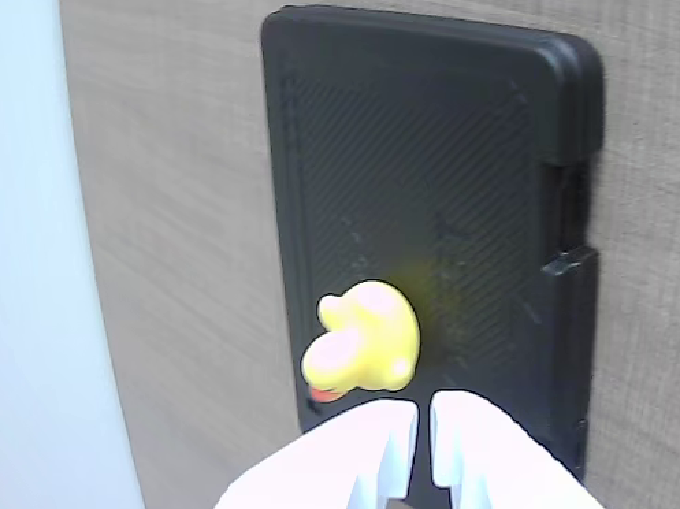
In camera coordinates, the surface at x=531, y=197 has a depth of 16 centimeters.
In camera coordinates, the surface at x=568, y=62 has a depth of 15 centimeters.
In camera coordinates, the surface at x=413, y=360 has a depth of 21 centimeters.
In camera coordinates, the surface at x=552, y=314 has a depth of 17 centimeters.
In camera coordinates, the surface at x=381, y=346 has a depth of 20 centimeters.
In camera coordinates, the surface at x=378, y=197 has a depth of 20 centimeters.
